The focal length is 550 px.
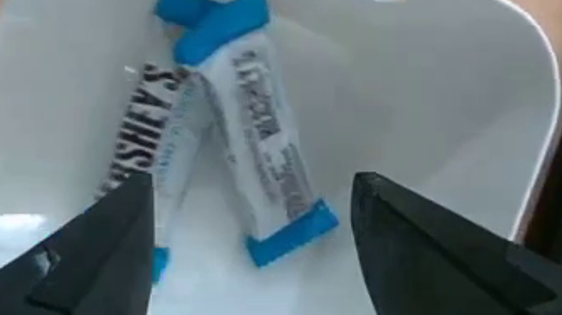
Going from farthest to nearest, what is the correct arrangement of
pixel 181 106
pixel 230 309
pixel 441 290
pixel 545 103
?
1. pixel 230 309
2. pixel 181 106
3. pixel 545 103
4. pixel 441 290

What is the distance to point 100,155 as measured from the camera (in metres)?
0.18

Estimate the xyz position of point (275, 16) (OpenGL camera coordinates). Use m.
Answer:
(-0.002, 0.046, -0.177)

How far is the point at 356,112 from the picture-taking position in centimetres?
19.2

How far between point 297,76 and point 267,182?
0.04 meters

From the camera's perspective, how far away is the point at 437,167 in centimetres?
17.4

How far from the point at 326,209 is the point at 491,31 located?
0.09 meters

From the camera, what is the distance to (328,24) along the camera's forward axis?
172mm

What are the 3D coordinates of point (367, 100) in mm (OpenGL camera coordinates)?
(28, 19, -188)

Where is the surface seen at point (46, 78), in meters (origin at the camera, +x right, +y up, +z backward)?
(-0.078, 0.026, -0.173)

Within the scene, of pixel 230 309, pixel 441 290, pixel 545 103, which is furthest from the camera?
pixel 230 309

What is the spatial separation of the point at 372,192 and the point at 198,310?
11.8 centimetres

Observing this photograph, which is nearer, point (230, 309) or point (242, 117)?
point (242, 117)

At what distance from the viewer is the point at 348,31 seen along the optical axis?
170mm

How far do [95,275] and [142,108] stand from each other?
0.374ft

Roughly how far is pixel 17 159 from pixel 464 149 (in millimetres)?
140

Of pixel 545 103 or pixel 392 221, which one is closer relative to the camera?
pixel 392 221

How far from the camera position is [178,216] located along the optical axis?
19.2cm

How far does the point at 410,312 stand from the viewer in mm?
92

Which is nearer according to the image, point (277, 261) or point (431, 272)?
point (431, 272)

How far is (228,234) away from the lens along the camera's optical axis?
0.20 metres

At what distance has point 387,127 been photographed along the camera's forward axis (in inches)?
7.34

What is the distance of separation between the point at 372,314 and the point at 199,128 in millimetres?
80
